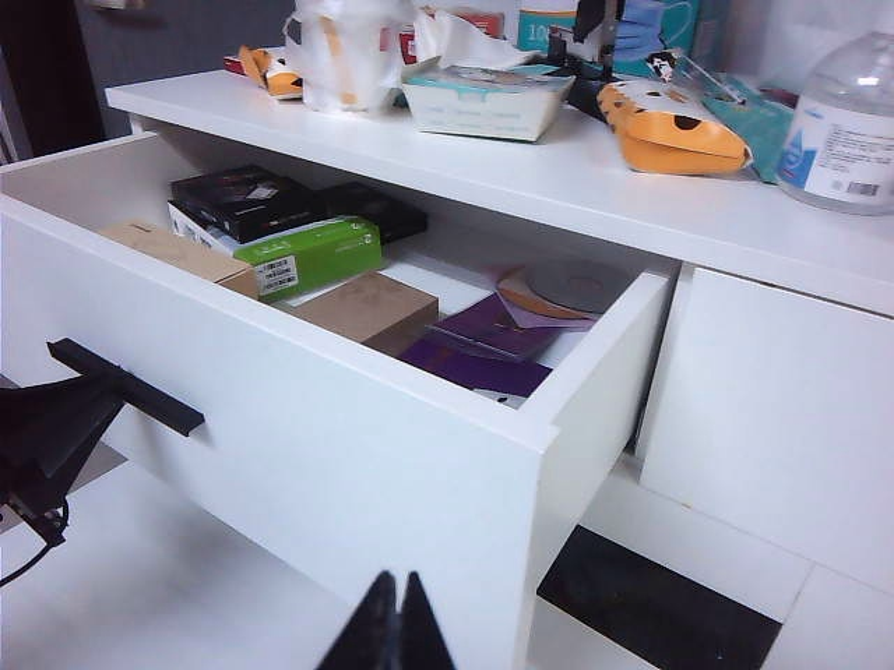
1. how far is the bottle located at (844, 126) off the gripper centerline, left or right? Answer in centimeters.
24.4cm right
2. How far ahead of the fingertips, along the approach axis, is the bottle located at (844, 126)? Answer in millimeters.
Approximately 348mm
